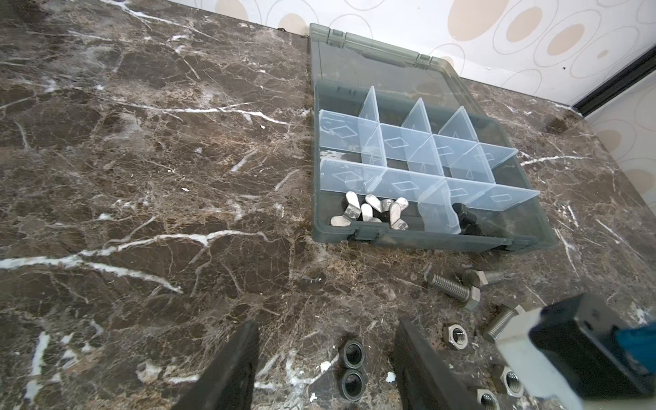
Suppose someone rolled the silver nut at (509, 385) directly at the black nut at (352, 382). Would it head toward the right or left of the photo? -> left
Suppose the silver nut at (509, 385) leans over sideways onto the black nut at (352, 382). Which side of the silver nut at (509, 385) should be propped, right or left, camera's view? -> left
